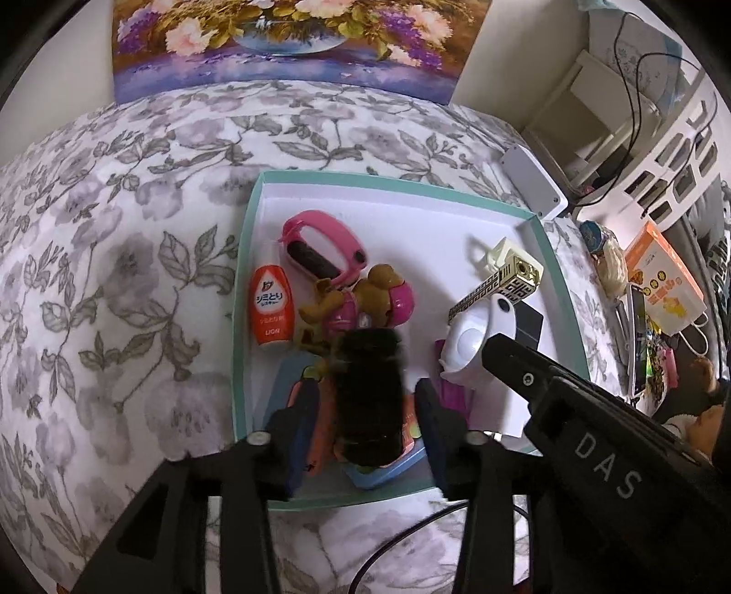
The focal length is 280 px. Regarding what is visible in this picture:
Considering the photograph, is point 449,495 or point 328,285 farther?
point 328,285

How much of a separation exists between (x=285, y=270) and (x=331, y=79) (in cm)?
35.3

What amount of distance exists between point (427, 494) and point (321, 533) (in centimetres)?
7.7

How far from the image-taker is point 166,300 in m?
0.166

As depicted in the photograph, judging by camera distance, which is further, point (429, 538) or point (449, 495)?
point (429, 538)

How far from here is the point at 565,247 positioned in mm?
314

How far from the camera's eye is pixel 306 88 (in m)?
0.303

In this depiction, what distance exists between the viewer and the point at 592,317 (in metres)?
0.279

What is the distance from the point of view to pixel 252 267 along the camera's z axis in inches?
6.88

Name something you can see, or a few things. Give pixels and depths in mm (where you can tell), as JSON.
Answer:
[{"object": "pink dog toy", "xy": [365, 297], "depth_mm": 162}, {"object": "black cable", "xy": [401, 537]}, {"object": "orange bottle", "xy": [270, 311], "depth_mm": 161}, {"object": "teal-rimmed white box", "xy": [246, 255], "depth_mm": 169}, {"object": "pink band", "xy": [324, 249]}, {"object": "flower painting", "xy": [283, 41]}]

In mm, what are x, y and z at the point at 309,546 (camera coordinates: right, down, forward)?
(-35, 149, 132)

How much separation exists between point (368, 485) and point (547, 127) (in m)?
0.767

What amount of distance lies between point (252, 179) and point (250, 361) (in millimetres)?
164

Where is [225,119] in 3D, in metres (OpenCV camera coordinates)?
(-0.162, -0.227, 0.239)

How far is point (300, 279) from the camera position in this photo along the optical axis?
195 mm

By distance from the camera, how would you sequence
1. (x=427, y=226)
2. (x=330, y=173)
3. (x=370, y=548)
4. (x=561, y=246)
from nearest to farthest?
1. (x=370, y=548)
2. (x=330, y=173)
3. (x=427, y=226)
4. (x=561, y=246)

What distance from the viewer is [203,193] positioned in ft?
0.665

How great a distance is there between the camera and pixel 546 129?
0.459m
